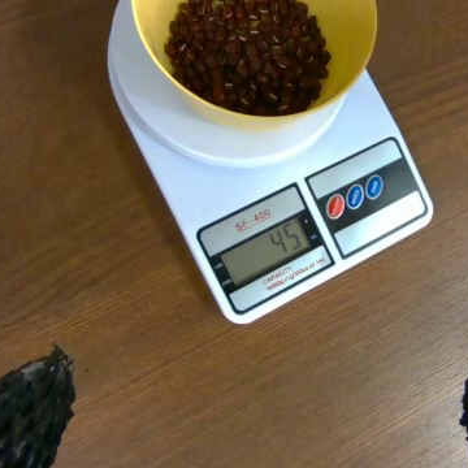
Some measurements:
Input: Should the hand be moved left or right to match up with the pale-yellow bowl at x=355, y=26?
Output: right
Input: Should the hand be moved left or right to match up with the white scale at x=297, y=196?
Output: right
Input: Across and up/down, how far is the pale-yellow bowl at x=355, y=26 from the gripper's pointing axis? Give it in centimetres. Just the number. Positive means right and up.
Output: [4.3, 7.3]
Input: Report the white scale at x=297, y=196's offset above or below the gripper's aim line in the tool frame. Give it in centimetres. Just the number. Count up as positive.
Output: -2.1
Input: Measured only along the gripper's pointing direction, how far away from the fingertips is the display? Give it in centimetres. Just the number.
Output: 15.6
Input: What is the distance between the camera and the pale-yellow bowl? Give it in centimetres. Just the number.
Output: 22.6
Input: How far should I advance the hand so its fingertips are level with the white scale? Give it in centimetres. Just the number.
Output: 17.0
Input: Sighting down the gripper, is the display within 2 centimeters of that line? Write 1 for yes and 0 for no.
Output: 0
